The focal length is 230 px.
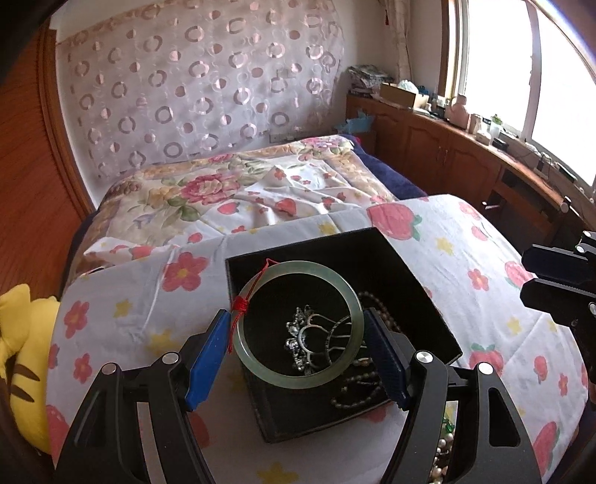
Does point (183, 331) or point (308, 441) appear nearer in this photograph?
point (308, 441)

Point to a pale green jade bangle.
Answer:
(257, 366)

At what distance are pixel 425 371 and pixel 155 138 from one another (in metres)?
2.04

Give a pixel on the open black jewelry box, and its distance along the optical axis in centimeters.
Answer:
(376, 257), 18.7 centimeters

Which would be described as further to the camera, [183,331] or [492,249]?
[492,249]

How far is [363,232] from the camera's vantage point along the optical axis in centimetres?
18.5

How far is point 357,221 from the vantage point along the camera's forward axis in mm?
285

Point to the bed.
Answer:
(260, 186)

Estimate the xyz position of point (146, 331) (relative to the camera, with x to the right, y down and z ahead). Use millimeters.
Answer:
(-145, 76, 177)

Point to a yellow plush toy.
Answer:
[22,357]

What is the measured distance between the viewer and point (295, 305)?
0.609 ft

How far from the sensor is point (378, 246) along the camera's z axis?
0.18 metres

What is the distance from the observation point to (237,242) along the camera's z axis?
259 millimetres

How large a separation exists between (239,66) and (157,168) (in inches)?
41.81

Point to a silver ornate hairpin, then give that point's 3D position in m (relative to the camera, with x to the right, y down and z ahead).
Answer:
[309,340], at (0.009, 0.067, 0.166)

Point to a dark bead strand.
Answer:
[359, 404]

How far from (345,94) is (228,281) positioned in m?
2.22

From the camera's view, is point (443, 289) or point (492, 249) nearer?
point (443, 289)

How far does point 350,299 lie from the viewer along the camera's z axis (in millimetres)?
118

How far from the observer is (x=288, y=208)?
71.4cm

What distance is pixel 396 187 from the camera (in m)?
0.89

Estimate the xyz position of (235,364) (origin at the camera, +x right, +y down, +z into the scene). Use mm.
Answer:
(-49, 89, 163)

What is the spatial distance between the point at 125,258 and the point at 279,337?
0.55m
